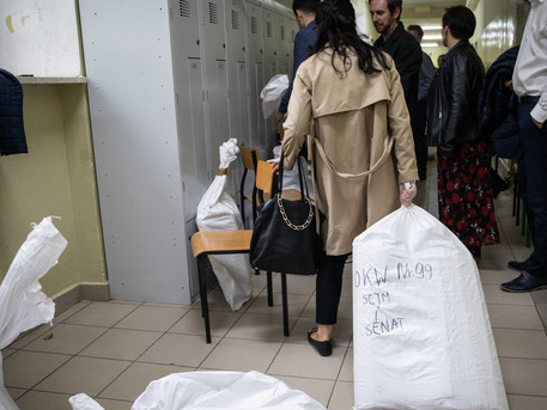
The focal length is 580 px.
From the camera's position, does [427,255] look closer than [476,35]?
Yes

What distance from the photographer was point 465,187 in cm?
355

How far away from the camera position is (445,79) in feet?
11.2

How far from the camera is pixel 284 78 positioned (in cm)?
419

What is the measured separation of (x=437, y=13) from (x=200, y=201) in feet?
42.2

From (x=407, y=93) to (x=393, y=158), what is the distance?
1191mm

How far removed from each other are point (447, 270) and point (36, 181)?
2147 millimetres

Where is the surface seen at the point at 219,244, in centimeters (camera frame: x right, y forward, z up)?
(-26, 283, -19)

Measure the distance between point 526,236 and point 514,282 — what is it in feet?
3.26

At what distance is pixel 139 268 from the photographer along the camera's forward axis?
10.9 ft

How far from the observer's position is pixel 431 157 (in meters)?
8.95

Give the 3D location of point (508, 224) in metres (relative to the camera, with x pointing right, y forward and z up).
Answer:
(1.93, 4.70, -0.16)

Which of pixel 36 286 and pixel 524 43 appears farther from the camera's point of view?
pixel 524 43

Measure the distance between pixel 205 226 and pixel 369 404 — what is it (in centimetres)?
151

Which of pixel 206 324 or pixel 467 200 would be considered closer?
pixel 206 324

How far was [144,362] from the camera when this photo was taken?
2604 mm

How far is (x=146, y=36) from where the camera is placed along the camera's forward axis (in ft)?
9.97

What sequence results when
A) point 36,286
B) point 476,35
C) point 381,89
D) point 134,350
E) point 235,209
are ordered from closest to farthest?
point 36,286 < point 381,89 < point 134,350 < point 235,209 < point 476,35

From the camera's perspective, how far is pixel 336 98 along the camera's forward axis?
2272mm

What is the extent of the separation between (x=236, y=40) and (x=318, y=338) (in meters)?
2.19

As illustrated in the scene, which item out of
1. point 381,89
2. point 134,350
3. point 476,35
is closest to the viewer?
point 381,89

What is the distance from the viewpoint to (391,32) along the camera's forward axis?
348cm

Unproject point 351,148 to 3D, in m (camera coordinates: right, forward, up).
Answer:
(0.31, 2.34, 0.23)
